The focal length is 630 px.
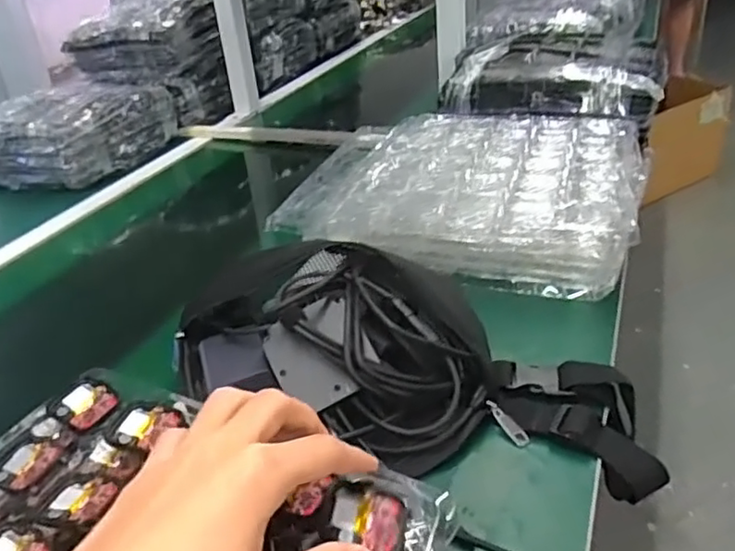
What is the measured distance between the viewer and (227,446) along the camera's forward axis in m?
0.271

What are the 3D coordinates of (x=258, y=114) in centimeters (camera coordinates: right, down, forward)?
(-23.2, -34.3, 132.9)

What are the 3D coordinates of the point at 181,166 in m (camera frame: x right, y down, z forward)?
(-0.360, -0.210, 1.203)

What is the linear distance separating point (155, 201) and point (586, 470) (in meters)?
0.929

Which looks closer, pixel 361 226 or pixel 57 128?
pixel 361 226

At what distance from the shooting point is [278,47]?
147.2 cm

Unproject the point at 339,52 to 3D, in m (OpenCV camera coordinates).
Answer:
(-0.080, -0.635, 1.790)

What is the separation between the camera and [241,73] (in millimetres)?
1266

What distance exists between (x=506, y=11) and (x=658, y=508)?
1050 mm

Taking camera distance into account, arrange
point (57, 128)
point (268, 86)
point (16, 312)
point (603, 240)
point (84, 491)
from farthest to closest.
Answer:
point (268, 86)
point (16, 312)
point (57, 128)
point (603, 240)
point (84, 491)

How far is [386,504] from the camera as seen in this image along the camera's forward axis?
0.330 m

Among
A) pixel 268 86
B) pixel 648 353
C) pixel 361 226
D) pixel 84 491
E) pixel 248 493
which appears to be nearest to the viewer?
pixel 248 493

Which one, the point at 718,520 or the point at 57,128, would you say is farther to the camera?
the point at 718,520

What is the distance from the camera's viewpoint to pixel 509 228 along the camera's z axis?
24.32 inches

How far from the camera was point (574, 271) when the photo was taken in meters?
0.620

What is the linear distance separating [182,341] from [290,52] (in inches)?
46.01

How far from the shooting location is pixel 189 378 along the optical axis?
1.627ft

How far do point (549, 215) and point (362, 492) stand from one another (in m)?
0.374

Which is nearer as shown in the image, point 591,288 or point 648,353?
point 591,288

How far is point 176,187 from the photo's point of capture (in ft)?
3.910

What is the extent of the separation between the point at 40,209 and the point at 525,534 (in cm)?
100.1

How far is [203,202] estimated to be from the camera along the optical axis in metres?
1.338

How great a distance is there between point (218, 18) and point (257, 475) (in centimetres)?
115.4
